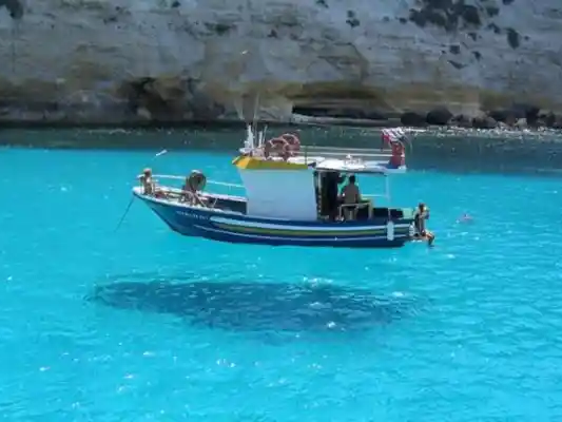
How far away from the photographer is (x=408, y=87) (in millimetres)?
55353

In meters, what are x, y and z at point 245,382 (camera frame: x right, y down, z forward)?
(-0.55, 2.61, 13.21)

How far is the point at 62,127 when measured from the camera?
5012 cm

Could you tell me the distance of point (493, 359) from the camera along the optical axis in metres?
14.6

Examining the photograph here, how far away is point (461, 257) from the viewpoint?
21.7 meters

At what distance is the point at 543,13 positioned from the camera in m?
57.8

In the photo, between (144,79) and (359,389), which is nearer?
(359,389)

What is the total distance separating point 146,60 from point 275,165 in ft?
112

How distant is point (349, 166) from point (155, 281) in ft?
16.0

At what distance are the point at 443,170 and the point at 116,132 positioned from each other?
63.6 feet

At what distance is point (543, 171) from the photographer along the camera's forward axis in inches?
1530

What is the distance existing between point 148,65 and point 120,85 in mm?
2122

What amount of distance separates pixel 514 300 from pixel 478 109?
41.6m

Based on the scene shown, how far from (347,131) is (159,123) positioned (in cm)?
1175

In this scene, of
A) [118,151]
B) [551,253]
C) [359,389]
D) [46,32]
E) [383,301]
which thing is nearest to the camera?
[359,389]

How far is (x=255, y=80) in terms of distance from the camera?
53293mm

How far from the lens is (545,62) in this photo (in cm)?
5717

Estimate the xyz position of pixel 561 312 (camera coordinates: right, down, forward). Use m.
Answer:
(5.56, 2.02, 17.15)

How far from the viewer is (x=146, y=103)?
5431cm

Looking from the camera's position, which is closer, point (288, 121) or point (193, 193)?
point (193, 193)

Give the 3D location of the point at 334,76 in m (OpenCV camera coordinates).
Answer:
(3.37, -8.42, 54.29)

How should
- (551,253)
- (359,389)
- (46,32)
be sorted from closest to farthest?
1. (359,389)
2. (551,253)
3. (46,32)
